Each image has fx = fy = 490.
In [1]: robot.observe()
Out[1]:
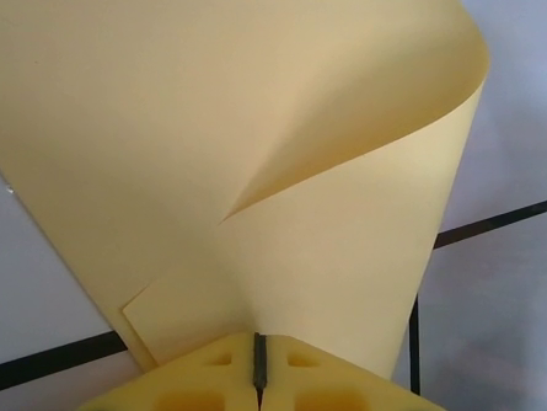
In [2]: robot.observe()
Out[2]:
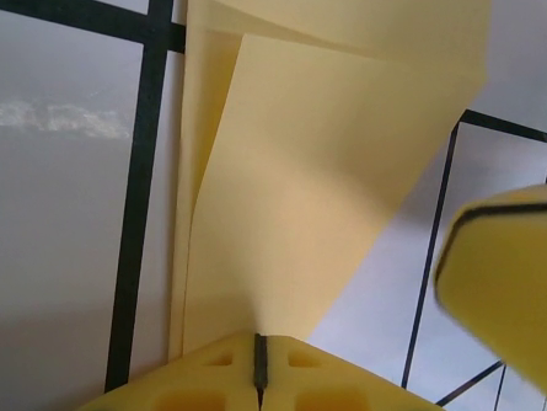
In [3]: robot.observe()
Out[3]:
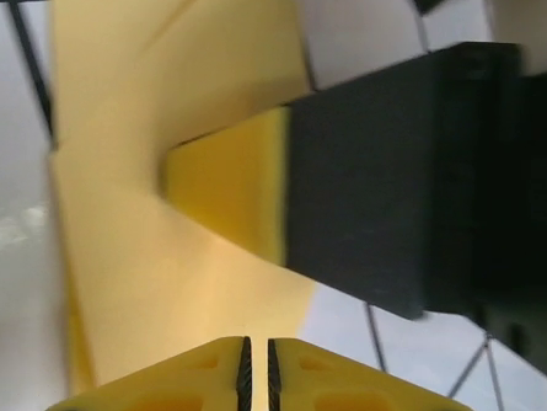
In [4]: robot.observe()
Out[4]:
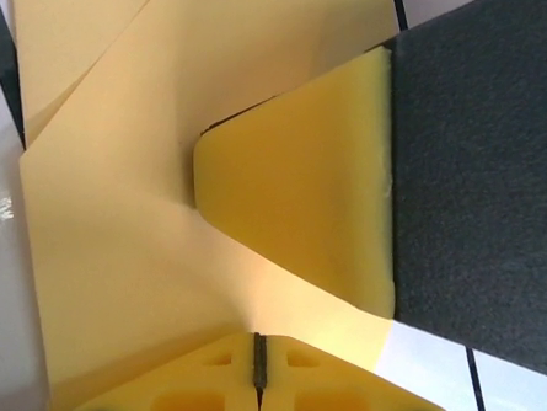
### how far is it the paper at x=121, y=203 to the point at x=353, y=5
7.6 centimeters

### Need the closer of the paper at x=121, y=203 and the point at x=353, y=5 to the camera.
the paper at x=121, y=203

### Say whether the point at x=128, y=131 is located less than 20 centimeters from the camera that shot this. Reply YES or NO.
YES

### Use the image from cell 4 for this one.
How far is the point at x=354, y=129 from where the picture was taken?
6.2 centimeters

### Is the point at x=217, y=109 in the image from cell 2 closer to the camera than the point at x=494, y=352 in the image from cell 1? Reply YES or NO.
YES

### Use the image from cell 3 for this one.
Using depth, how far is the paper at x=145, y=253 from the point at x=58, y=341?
2.9 centimeters

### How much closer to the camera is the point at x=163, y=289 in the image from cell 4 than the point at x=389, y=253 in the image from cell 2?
4.3 centimeters

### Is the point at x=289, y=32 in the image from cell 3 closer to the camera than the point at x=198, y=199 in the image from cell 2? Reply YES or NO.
NO

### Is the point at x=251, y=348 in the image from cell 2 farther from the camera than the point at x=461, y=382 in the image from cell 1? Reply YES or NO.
NO

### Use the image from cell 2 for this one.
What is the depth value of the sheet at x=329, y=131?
10.0 centimeters

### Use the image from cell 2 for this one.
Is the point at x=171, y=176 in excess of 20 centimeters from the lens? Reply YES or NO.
NO

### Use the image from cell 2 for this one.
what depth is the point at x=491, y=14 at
14.1 centimeters

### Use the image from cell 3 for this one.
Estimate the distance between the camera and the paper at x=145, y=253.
12.6 centimeters

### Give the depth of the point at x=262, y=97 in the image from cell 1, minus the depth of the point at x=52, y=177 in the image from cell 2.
3.3 centimeters

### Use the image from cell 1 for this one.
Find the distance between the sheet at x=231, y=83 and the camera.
9.0 centimeters

